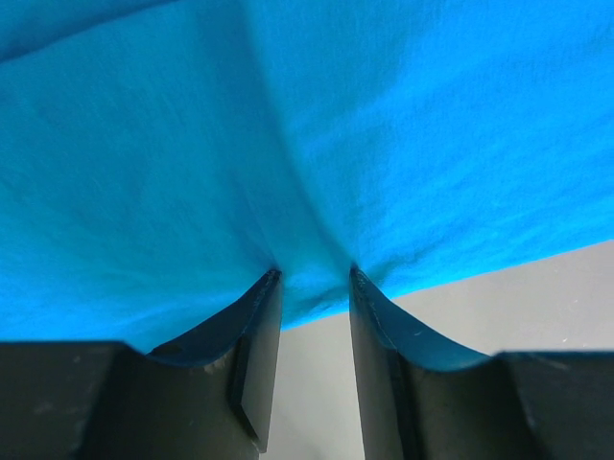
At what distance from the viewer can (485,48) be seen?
0.317 feet

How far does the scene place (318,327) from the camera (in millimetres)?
183

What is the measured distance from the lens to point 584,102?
0.110 metres

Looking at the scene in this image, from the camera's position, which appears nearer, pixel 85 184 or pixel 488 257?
pixel 85 184

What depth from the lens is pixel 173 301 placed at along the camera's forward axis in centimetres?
15.3

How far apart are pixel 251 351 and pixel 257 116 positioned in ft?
0.201

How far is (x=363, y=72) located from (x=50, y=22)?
7.3 centimetres

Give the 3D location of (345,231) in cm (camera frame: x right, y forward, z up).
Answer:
(1.2, 13.3, 0.0)

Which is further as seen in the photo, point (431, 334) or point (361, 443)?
point (361, 443)

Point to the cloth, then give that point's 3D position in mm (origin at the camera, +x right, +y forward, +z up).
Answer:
(384, 144), at (22, 111, 26)

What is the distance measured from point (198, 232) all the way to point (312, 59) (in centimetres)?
6.8

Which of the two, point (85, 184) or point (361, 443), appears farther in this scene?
point (361, 443)

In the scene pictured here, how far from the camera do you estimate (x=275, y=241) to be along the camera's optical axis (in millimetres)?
136

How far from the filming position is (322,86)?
9.8 centimetres

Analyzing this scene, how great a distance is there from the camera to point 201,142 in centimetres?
10.6

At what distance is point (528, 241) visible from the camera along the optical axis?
0.145 m

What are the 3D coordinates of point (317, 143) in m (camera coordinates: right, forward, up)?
(0.001, 0.109, 0.025)

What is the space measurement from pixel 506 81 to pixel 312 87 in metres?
0.054
